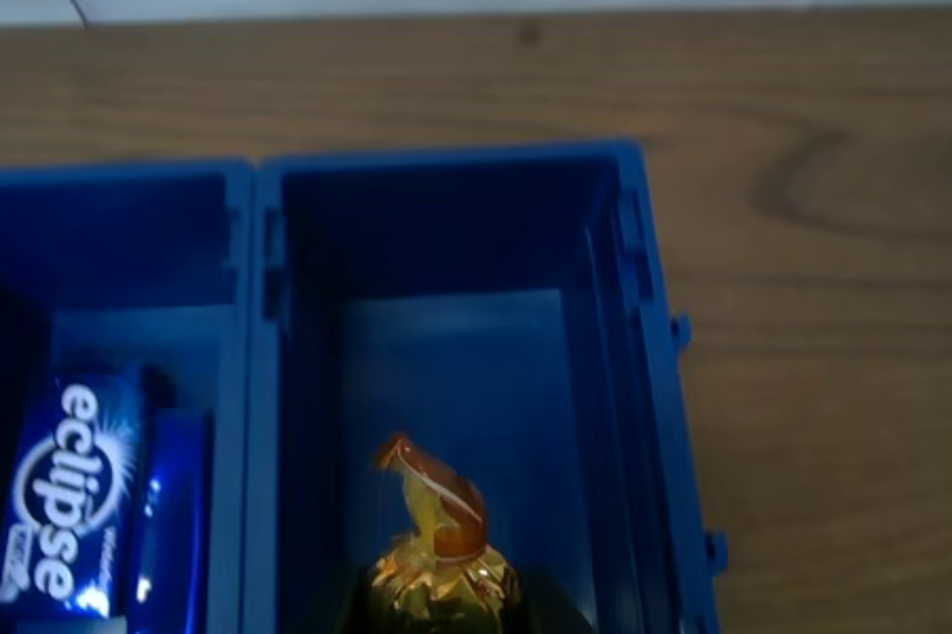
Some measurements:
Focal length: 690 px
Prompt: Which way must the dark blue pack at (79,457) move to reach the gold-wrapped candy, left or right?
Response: right

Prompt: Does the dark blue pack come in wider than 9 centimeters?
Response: no

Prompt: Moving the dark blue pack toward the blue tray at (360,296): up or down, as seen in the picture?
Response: up

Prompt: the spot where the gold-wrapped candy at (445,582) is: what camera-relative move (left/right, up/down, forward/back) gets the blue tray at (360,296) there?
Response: 3.2 centimeters to the right, 4.9 centimeters down, 16.0 centimeters back

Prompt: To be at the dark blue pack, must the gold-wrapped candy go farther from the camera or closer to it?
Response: farther

